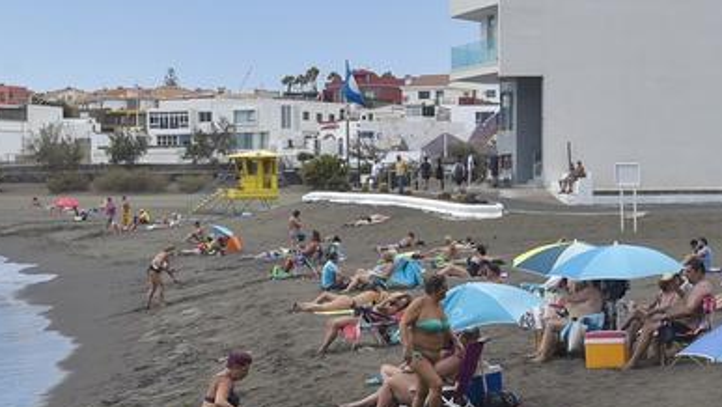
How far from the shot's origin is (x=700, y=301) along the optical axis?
1372cm

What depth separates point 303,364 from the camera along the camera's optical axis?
16.6 metres

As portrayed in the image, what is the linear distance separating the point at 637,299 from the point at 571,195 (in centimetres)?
1798

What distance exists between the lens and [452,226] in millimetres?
32702

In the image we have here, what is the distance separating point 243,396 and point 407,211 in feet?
74.1

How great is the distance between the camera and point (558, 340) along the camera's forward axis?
14.5 m

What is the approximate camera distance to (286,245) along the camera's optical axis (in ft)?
119

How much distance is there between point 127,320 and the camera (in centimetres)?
2555

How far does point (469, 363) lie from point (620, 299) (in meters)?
3.35

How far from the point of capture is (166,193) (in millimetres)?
79108

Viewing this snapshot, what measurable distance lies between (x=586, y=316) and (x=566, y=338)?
315mm

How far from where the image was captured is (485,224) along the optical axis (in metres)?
31.5

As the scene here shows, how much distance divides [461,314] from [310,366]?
4509 mm

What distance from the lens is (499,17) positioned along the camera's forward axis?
3985 centimetres

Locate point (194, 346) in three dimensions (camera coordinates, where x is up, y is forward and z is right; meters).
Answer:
(-2.13, 20.45, -2.48)

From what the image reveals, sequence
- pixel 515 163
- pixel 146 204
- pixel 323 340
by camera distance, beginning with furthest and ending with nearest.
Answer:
pixel 146 204 → pixel 515 163 → pixel 323 340

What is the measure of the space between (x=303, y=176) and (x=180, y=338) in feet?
151

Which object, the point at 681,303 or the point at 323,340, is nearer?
the point at 681,303

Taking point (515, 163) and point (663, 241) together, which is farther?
point (515, 163)

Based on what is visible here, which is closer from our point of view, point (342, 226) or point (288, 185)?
point (342, 226)

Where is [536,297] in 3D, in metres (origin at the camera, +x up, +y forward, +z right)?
(-0.90, 13.25, 1.66)

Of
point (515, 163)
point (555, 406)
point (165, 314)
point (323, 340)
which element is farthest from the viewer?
point (515, 163)

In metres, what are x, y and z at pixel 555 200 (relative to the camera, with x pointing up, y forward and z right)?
(0.07, 37.17, 5.15)
